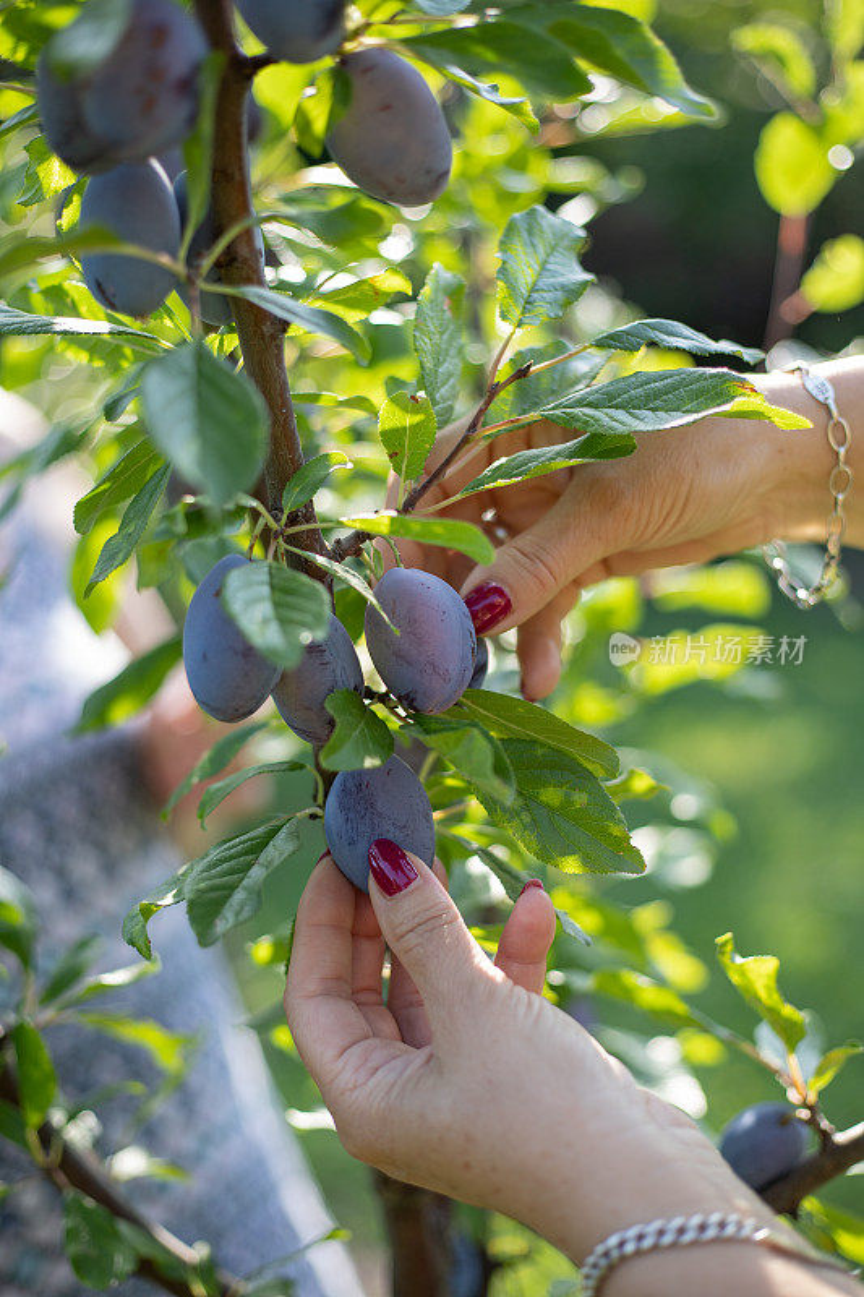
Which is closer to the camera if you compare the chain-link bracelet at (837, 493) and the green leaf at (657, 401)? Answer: green leaf
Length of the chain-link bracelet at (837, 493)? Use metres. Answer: 0.076
